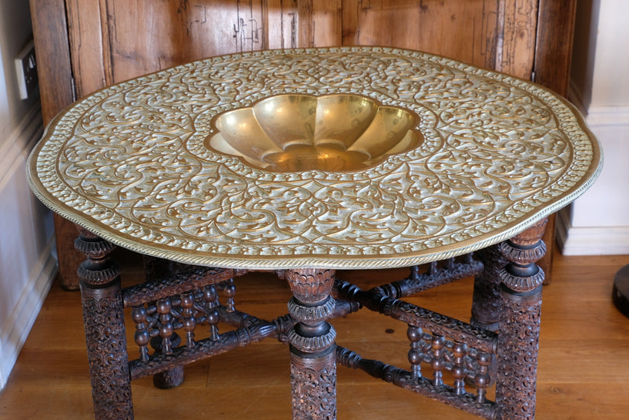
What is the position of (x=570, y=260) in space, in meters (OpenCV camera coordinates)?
(0.84, 0.17, 2.77)

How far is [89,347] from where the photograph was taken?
1805 mm

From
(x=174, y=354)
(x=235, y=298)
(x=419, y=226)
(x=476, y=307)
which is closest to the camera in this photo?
(x=419, y=226)

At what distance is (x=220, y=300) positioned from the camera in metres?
2.69

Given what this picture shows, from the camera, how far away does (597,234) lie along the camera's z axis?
278 cm

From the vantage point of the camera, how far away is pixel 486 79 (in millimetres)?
2043

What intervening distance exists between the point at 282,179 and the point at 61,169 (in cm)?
45

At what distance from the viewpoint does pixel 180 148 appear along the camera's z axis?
1.76m

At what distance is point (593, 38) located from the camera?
2.60m

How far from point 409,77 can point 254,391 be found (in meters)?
0.90

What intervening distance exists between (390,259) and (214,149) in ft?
1.81

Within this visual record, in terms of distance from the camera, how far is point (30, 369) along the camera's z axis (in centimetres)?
228

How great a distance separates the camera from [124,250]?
9.03 feet

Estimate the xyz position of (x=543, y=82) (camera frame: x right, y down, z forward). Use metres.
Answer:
(0.67, -0.37, 2.46)

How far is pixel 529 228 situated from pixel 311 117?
0.64 m

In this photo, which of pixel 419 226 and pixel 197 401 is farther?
pixel 197 401

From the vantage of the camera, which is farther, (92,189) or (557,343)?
(557,343)

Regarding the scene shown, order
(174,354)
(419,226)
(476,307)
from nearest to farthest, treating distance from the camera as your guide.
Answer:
(419,226)
(174,354)
(476,307)

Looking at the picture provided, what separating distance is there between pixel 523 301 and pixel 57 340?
1389 millimetres

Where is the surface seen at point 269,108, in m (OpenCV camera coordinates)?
(-0.11, -0.24, 2.00)

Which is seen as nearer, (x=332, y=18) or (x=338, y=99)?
(x=338, y=99)

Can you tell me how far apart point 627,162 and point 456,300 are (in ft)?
2.34

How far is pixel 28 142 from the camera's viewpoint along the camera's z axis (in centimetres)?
258
